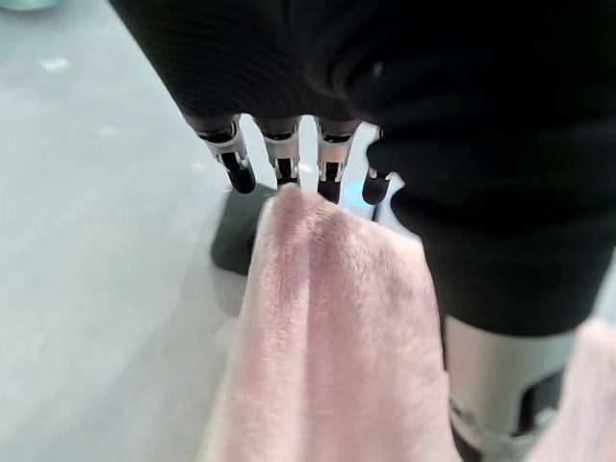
- From where this photo was taken, how far away is the point at 319,392?
- 15.3cm
- Work out how far the point at 294,121 is from the camera's viewpoint.
- 11.7cm
- closer one? the point at 266,128 / the point at 477,293
- the point at 477,293
- Not the pixel distance, the real one: how far is the point at 294,121 from the point at 439,244?
- 8.4cm
- Distance of the point at 439,244 from the lens?
- 5.6cm
